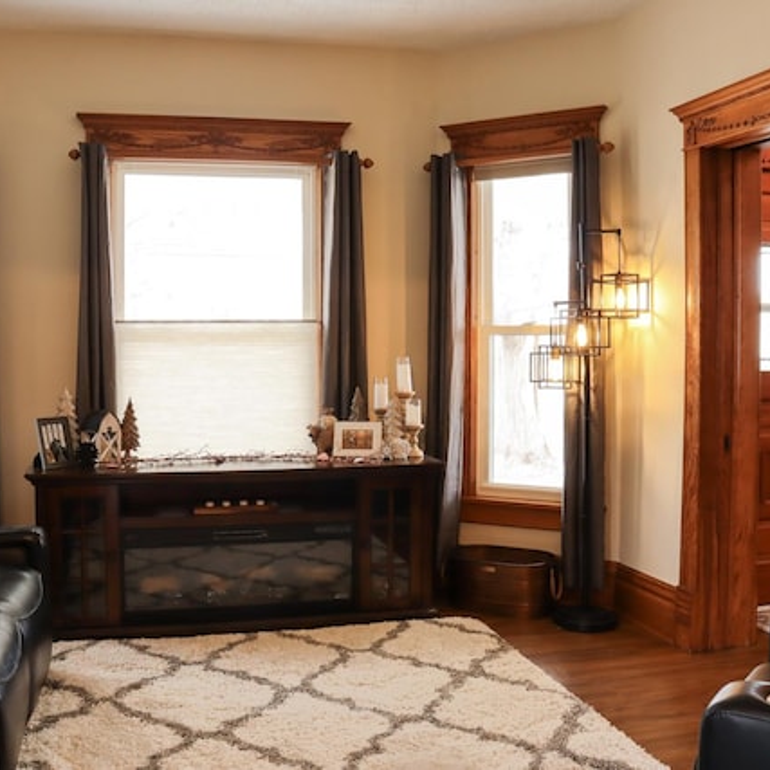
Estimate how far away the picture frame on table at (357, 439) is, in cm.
461.3
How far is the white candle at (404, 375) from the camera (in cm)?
457.8
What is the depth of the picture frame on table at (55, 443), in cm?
434.4
